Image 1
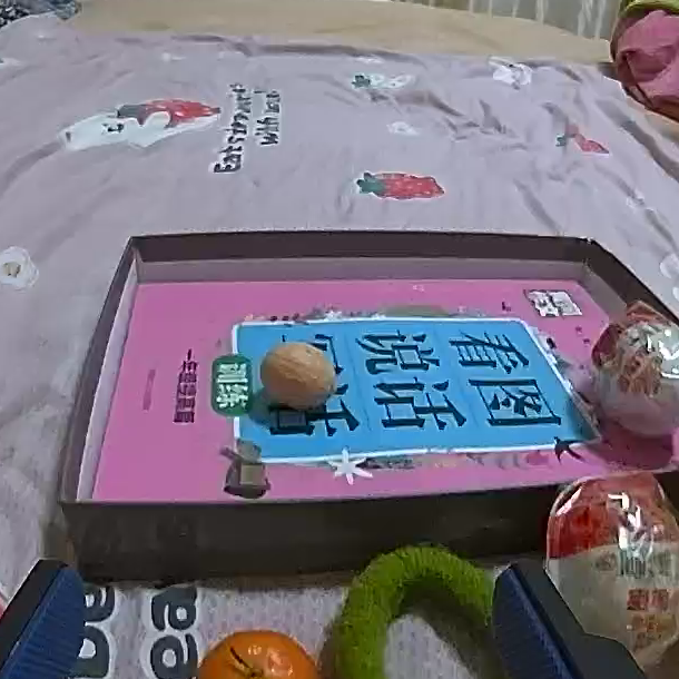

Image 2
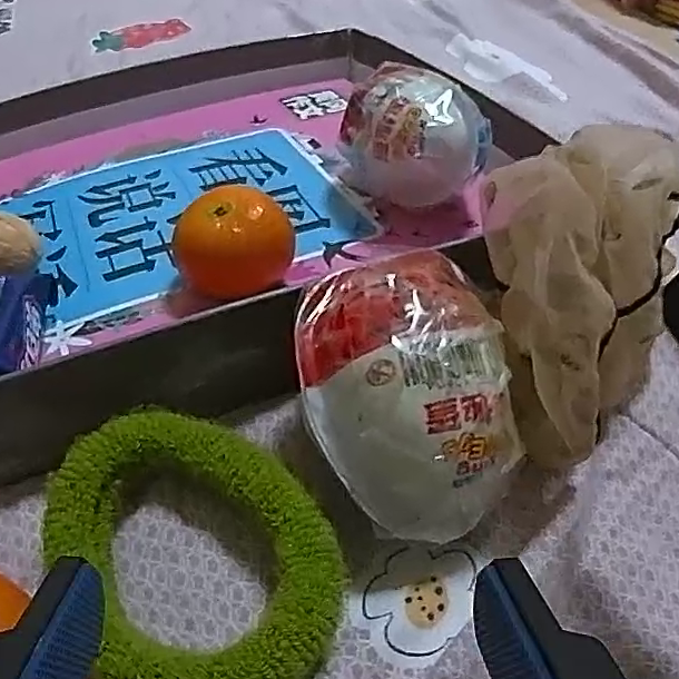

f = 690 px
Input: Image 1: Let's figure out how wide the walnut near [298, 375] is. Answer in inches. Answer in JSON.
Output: {"answer_in": 1.3}
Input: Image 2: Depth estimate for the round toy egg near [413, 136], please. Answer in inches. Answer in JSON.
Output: {"answer_in": 8.8}
